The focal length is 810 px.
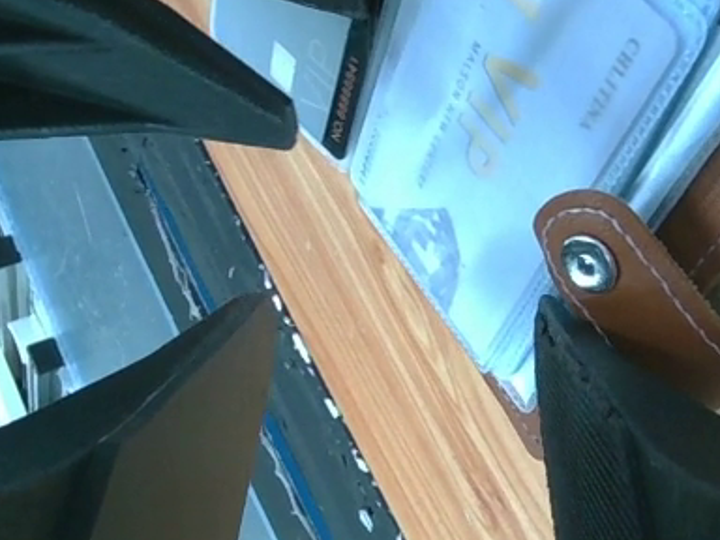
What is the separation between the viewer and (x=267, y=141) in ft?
0.50

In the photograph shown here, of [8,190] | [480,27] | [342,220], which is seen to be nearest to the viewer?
[480,27]

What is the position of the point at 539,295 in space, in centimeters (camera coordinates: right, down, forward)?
(3.1, 0.4, 13.9)

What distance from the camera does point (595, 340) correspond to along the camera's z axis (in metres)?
0.11

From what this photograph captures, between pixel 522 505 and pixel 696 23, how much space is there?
0.14 m

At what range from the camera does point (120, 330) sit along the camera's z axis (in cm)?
51.1

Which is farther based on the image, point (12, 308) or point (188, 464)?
point (12, 308)

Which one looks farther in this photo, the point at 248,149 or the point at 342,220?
the point at 248,149

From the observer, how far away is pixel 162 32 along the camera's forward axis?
13.2 cm

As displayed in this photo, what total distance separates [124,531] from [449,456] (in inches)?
5.88

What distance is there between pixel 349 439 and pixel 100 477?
8.13 inches

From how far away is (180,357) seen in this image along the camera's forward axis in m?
0.11

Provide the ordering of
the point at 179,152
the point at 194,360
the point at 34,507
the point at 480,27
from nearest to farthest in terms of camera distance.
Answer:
1. the point at 34,507
2. the point at 194,360
3. the point at 480,27
4. the point at 179,152

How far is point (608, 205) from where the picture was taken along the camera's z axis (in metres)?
0.11

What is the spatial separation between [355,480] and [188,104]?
17.8cm

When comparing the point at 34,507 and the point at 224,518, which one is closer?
the point at 34,507

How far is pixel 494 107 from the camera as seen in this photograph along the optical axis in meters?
0.14

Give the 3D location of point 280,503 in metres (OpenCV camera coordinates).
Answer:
(-0.032, 0.097, 0.352)

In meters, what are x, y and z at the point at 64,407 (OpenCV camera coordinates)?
(-0.033, 0.015, 0.096)

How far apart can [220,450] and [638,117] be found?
0.245ft

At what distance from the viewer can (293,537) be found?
35.0 cm

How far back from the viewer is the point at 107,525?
0.257 feet
